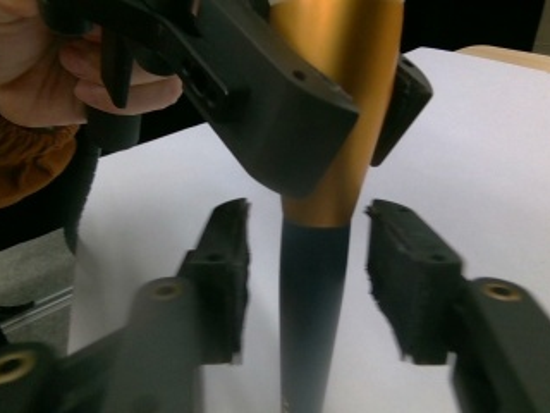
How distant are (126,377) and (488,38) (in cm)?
138.4

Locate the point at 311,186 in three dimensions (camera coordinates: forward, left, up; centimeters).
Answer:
(7.6, -0.8, 0.4)

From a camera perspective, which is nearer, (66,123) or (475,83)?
(66,123)

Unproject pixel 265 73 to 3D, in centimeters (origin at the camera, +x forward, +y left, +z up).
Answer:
(6.8, 0.2, 2.4)

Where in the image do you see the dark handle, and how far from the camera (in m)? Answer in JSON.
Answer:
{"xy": [311, 302], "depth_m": 0.096}

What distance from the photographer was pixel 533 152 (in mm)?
289

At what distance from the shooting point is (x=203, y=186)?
34.7cm

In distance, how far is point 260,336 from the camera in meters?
0.21

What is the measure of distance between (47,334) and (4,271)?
480 mm

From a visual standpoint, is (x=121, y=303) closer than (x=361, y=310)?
No

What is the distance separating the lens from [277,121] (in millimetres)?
69

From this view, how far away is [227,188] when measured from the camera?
1.106 feet

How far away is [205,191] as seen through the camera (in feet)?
1.11

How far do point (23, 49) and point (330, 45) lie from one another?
0.13 meters

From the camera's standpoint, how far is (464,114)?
0.36 m

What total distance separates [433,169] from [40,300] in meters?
1.34

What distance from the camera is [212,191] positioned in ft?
1.10
